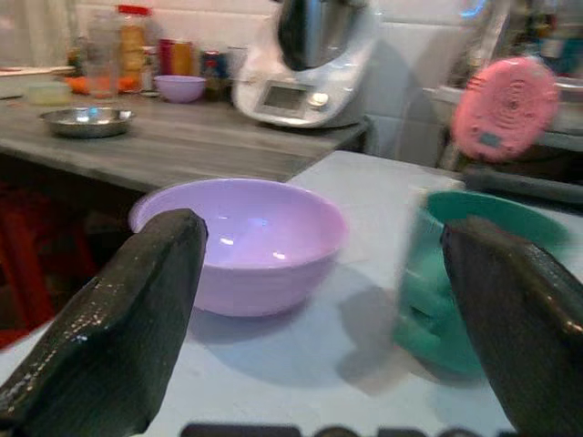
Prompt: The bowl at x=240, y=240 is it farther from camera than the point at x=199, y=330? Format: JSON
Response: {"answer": true}

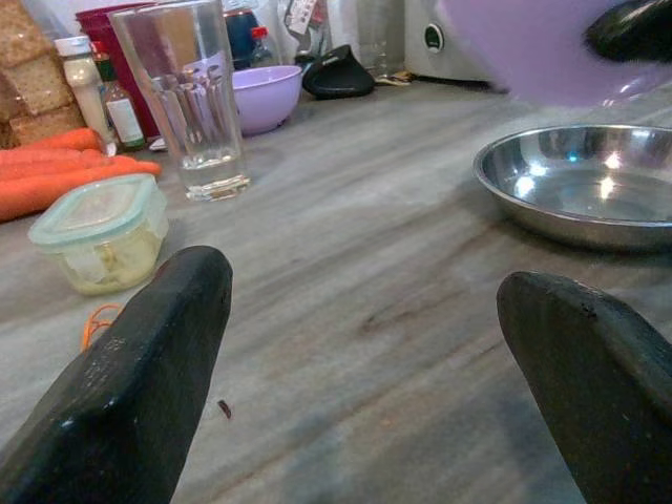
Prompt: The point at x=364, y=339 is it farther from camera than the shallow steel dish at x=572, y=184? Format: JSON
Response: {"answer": false}

